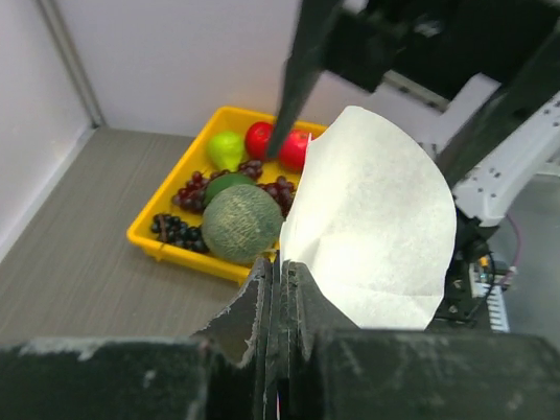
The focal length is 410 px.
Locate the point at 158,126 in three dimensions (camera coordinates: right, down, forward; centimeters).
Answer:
(-28.3, -19.3, 96.4)

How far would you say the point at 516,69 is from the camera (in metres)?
0.199

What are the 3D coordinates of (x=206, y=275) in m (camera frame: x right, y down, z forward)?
(-0.121, 0.108, 0.678)

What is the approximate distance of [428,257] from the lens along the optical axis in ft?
0.537

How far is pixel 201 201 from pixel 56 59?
1.431ft

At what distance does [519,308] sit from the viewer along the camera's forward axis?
623mm

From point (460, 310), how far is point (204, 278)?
0.406 metres

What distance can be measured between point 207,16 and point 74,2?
253mm

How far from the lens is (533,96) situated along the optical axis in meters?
0.186

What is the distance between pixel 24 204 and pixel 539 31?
85.7 cm

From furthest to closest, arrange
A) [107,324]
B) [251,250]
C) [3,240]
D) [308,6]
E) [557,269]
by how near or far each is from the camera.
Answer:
1. [3,240]
2. [557,269]
3. [107,324]
4. [251,250]
5. [308,6]

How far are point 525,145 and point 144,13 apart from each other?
26.57 inches

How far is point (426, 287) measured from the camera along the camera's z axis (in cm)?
15.8

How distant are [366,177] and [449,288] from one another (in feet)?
1.736

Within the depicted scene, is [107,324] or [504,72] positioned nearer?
[504,72]

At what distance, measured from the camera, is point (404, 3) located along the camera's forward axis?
8.31 inches

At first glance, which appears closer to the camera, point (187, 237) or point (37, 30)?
point (187, 237)

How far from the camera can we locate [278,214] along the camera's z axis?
24.04 inches

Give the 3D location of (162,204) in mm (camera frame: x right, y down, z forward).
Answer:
(-206, -10, 724)

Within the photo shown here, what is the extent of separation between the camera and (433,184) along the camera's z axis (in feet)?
0.584

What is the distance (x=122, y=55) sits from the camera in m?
0.838

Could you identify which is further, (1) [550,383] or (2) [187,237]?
(2) [187,237]

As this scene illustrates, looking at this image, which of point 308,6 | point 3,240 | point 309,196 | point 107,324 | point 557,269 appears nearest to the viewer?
point 309,196
